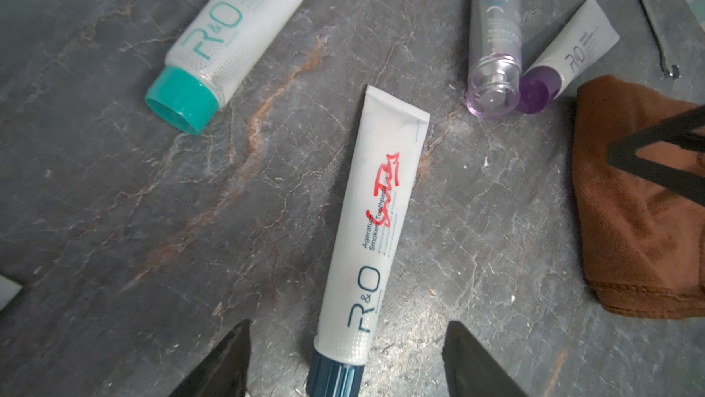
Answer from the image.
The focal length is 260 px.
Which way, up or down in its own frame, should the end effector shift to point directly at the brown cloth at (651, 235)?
down
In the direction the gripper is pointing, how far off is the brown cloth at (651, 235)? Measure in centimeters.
10.1 cm
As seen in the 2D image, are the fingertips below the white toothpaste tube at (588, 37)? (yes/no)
yes
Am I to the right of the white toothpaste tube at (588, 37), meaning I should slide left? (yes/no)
no
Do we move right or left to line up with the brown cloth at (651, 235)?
right
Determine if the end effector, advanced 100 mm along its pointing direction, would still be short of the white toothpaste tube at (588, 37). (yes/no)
yes
